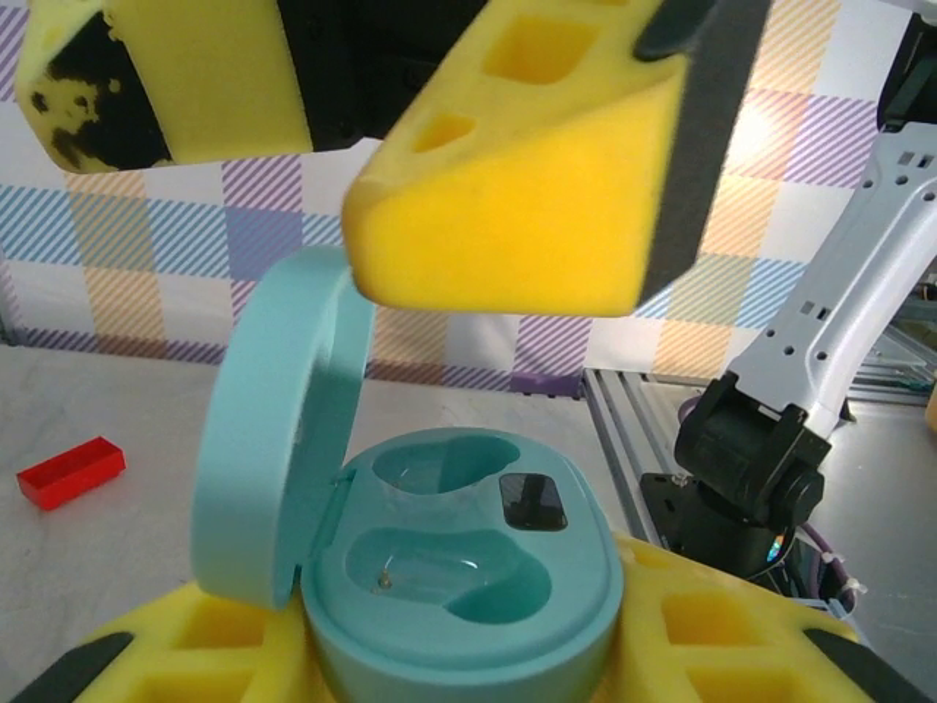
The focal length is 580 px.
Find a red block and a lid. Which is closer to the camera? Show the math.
Red block: pixel (69, 475), depth ≈ 43.5 cm
Lid: pixel (287, 387), depth ≈ 5.4 cm
Depths: 5.4 < 43.5
Closer to the camera: lid
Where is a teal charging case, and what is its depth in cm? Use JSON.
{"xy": [450, 557], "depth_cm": 7.6}
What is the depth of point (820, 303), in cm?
35.6
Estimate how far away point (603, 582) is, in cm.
6.7
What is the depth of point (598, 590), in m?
0.065
